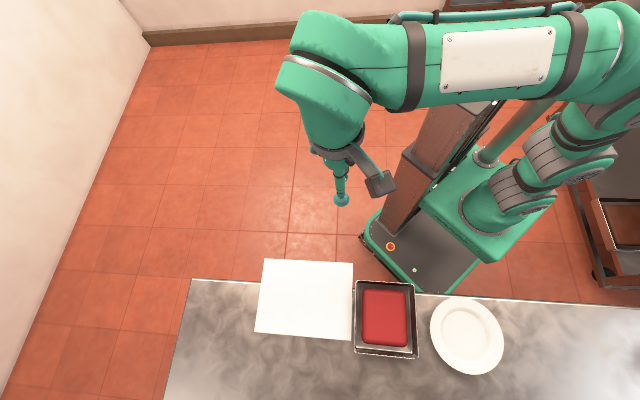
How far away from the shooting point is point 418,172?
75.2 cm

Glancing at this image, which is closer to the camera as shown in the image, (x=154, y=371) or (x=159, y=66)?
(x=154, y=371)

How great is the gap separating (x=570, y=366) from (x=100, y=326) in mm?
2308

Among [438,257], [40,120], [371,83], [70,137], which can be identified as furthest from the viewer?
[70,137]

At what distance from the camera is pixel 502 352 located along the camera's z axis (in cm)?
63.0

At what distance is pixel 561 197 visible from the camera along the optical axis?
159.6cm

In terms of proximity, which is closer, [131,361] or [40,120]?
[131,361]

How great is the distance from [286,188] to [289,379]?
130.1 cm

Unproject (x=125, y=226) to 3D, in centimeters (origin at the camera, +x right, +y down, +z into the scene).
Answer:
(-145.0, 19.8, 186.4)

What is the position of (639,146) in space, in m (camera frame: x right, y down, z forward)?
(1.875, -0.314, 1.468)

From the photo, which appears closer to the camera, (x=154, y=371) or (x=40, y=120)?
(x=154, y=371)

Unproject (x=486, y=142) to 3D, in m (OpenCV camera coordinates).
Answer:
(1.193, -0.412, 1.792)

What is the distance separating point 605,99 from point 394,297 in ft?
1.857

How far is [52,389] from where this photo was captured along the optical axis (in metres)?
1.513

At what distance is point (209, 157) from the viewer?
2009mm

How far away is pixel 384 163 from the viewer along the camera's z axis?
1.820 m

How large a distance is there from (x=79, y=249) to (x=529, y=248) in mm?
3048

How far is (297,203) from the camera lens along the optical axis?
5.840ft

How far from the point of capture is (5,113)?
1523mm

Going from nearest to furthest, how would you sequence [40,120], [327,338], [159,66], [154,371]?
[327,338] < [154,371] < [40,120] < [159,66]

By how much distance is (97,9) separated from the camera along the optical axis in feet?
6.729

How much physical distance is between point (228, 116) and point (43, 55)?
3.979 feet

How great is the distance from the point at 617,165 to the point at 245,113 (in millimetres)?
2509
